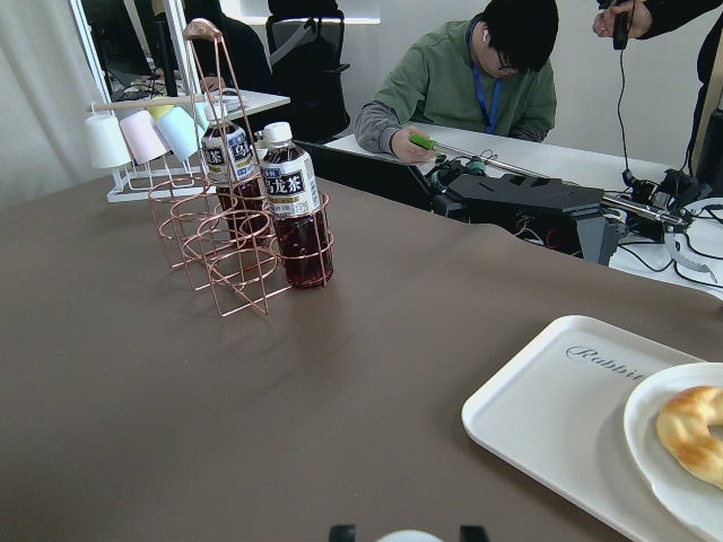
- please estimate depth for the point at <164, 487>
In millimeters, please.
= 449
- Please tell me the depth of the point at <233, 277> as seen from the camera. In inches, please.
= 29.3
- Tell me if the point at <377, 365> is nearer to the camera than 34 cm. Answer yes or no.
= no
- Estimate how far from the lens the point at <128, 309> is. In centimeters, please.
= 69.6
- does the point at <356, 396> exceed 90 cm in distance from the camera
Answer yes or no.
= no
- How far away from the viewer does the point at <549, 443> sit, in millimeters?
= 453
